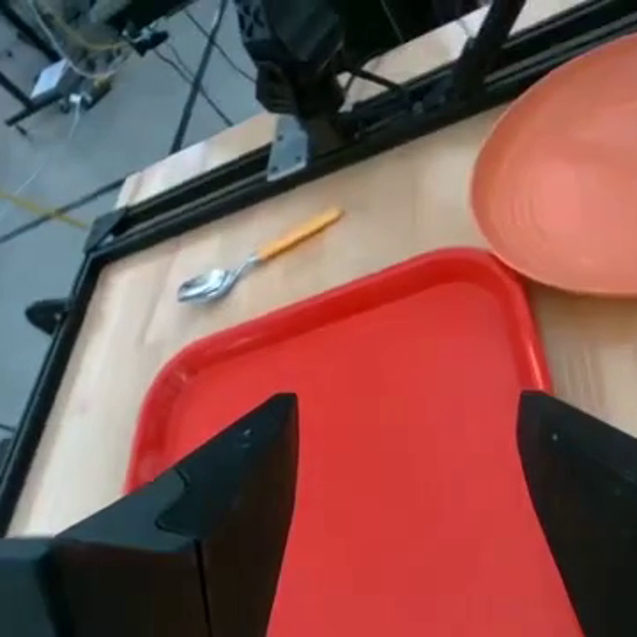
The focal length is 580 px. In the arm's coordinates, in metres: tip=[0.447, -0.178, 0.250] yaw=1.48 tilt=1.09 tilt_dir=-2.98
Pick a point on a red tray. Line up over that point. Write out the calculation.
Red tray: pixel (370, 445)
Going straight down, the gripper lands: below the image
Gap right in the image ≈ -0.123 m
Gap up in the image ≈ 0.138 m
Image right, in the arm's axes = (cos(yaw), sin(yaw)) = (cos(1.48), sin(1.48)) = (0.091, 0.996)
Image up, in the arm's axes = (-sin(yaw), cos(yaw)) = (-0.996, 0.091)
Move = gap right × image right + gap up × image up = -0.123 × (0.091, 0.996) + 0.138 × (-0.996, 0.091) = (-0.149, -0.110) m
New position = tip + move = (0.447, -0.178) + (-0.149, -0.110) = (0.298, -0.288) m
Distance to move = √((-0.149)² + (-0.110)²) = 0.185 m
Lined up before the move (within 0.02 m)? 0.185 ≥ 0.02, so no
